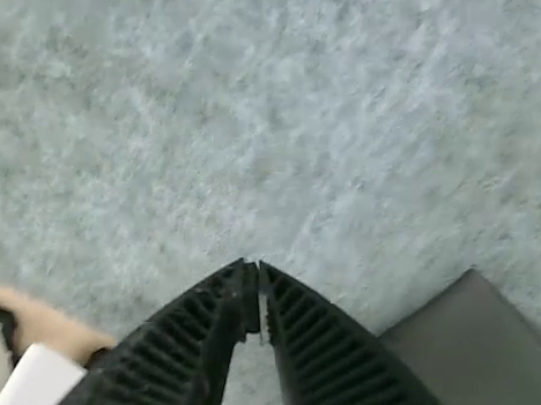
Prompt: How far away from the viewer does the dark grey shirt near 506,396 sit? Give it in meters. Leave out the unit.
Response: 0.237

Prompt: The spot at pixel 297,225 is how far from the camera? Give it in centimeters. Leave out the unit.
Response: 21.2

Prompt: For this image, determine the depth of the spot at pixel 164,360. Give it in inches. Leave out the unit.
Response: 3.8

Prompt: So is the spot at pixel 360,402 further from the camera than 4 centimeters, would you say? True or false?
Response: True.

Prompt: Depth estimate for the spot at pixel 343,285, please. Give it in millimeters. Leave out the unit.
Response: 223

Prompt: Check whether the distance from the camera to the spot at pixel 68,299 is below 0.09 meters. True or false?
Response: False.

